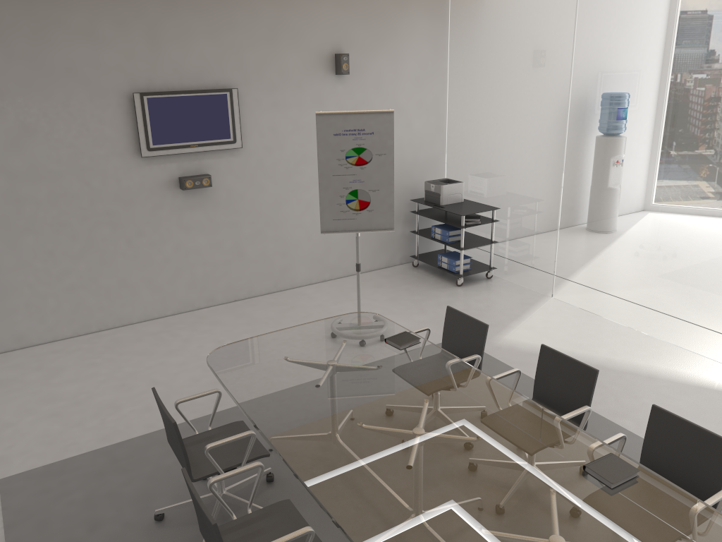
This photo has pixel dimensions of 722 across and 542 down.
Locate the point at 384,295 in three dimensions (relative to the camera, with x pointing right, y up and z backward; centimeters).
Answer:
(26, -27, -697)

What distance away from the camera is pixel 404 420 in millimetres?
3260

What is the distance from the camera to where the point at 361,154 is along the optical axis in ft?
17.7

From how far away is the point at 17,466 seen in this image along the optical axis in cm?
415

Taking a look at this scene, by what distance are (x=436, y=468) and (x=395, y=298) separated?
13.3 ft

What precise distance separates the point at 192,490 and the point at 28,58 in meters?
4.32

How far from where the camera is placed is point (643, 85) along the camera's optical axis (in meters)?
5.43

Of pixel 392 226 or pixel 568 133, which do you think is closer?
pixel 392 226

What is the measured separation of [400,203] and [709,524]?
5613 mm

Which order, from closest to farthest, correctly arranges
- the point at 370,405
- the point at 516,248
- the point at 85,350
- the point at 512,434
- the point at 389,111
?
the point at 512,434, the point at 370,405, the point at 389,111, the point at 85,350, the point at 516,248

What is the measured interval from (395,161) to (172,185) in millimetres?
2677

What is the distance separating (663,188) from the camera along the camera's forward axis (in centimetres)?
545

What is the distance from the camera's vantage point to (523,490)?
107 inches

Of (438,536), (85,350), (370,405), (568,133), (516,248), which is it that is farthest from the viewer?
(516,248)

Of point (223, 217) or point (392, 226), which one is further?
point (223, 217)

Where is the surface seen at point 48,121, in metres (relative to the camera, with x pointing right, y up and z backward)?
(-2.74, 1.30, -5.47)

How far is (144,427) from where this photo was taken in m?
4.55

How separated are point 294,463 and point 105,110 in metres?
4.15

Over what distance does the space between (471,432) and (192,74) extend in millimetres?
4496

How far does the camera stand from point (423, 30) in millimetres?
7236

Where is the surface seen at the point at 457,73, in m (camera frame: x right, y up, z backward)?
(1.15, 2.34, -7.41)

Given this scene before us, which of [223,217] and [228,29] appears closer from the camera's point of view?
[228,29]

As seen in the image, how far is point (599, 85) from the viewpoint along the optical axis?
228 inches
